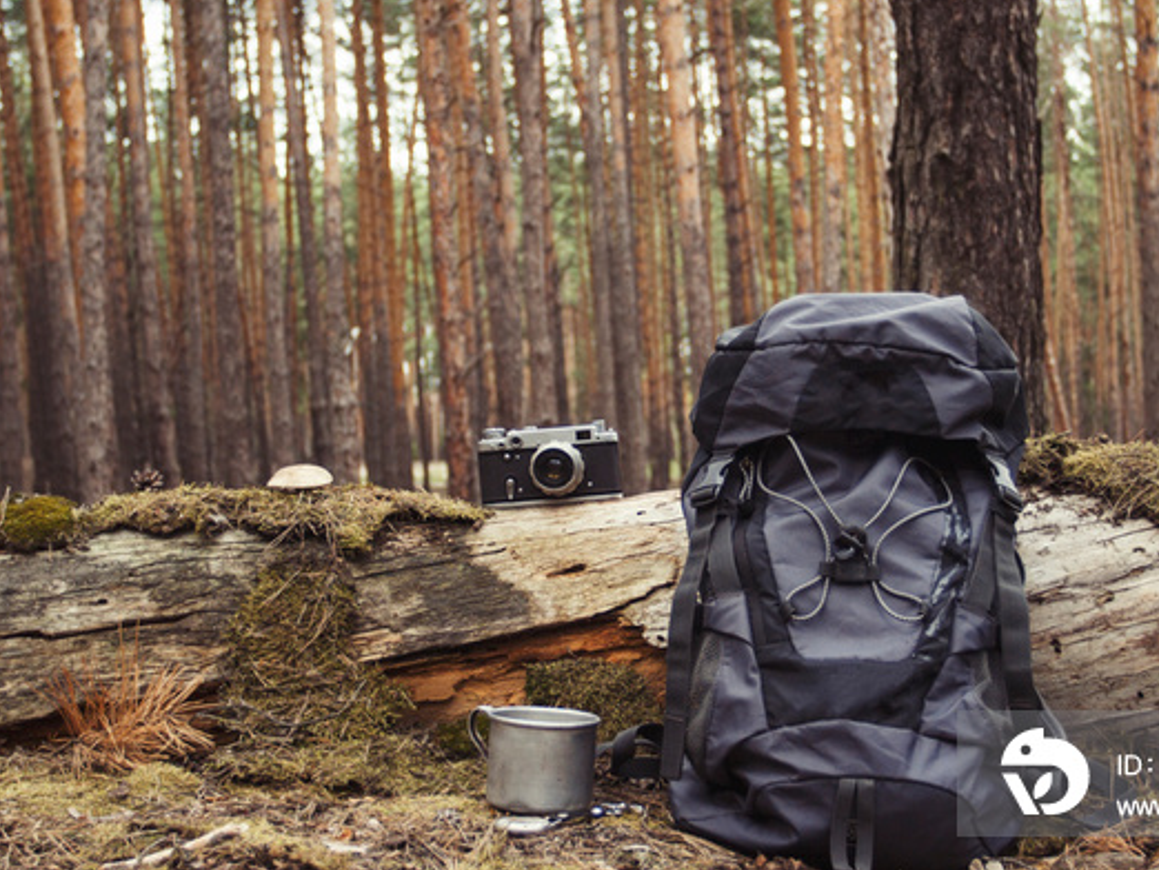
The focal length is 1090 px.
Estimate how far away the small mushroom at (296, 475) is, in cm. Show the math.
Edges: (267, 482), (333, 478)
Actual size ≈ 22.4 cm
Size in the image = √((333 − 267)² + (482 − 478)²) = 66 px
Distance = focal length × actual size ÷ size in the image = 1090 × 22.4 ÷ 66 = 369.9 cm
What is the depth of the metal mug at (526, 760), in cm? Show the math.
Edges: (468, 729), (598, 729)
Actual size ≈ 34.4 cm
Size in the image = 598 − 468 = 130 px
Distance = focal length × actual size ÷ size in the image = 1090 × 34.4 ÷ 130 = 288.4 cm
